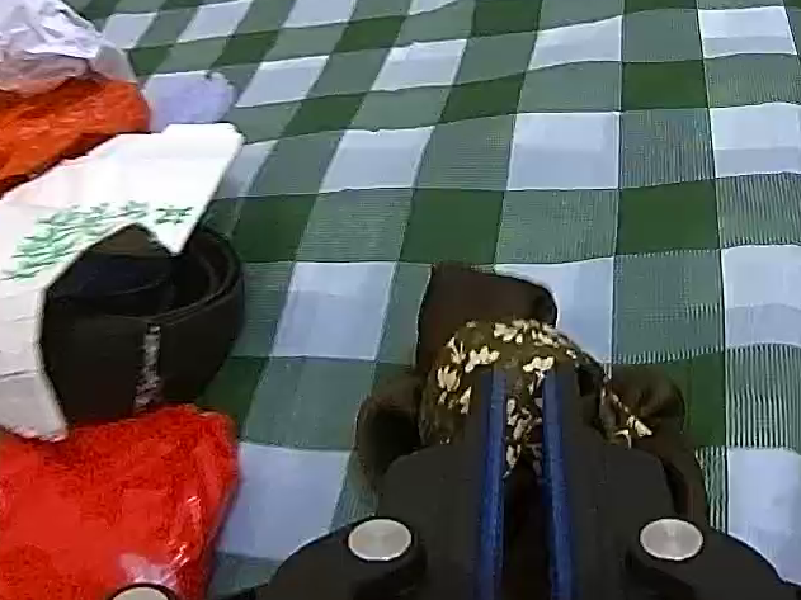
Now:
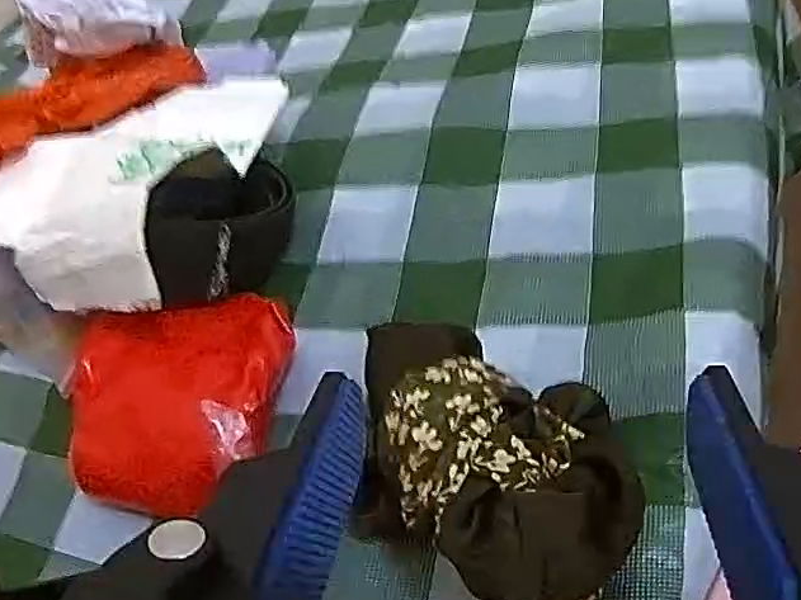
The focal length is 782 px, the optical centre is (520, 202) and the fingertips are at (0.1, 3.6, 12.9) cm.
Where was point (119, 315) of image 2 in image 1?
[23, 437]
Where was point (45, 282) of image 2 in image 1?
out of view
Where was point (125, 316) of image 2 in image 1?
[29, 439]
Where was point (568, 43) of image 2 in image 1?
[580, 80]
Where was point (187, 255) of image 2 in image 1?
[101, 364]
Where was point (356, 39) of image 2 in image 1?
[330, 69]
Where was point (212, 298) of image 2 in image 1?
[141, 409]
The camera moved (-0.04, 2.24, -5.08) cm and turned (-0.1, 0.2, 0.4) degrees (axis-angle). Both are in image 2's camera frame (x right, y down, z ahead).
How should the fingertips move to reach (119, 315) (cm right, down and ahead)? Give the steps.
In image 1: (23, 437)
Lens distortion: too large to triangulate
Estimated depth ≈ 21.2 cm
Right of the camera ≈ -12.1 cm
Down from the camera ≈ 3.4 cm
Offset = (right, down, depth) - fingertips = (-12.1, 3.4, 21.2) - (0.1, 3.6, 12.9) = (-12.2, -0.2, 8.3) cm
Would the fingertips close on that exact spot? no
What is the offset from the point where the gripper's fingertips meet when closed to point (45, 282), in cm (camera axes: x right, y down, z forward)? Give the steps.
In image 1: out of view, so can't triangulate
Estimated depth ≈ 20.0 cm
Right of the camera ≈ -14.1 cm
Down from the camera ≈ 2.4 cm
Offset = (right, down, depth) - fingertips = (-14.1, 2.4, 20.0) - (0.1, 3.6, 12.9) = (-14.2, -1.2, 7.1) cm
Would the fingertips close on that exact spot? no
